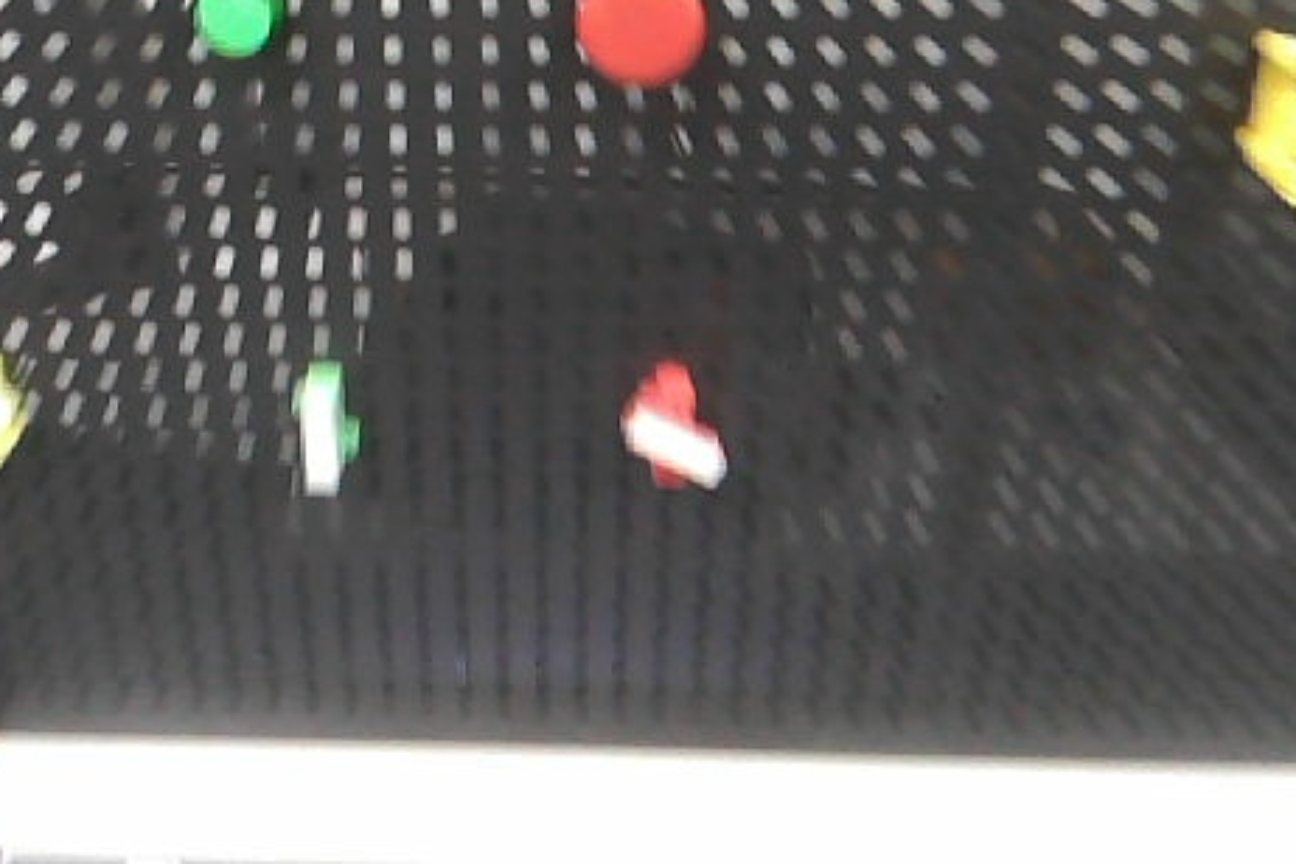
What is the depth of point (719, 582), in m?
0.55
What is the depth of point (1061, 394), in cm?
50.5
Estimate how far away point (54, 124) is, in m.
0.47
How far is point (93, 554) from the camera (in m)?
0.56
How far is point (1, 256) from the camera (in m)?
0.49
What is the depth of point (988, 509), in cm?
52.9
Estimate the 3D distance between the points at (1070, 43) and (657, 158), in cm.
13.8
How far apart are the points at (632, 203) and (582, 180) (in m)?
0.02
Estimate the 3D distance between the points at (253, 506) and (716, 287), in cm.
20.2
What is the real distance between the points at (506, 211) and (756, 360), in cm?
10.7
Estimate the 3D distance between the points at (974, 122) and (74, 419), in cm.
34.5
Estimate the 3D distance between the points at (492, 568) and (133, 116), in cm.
22.5
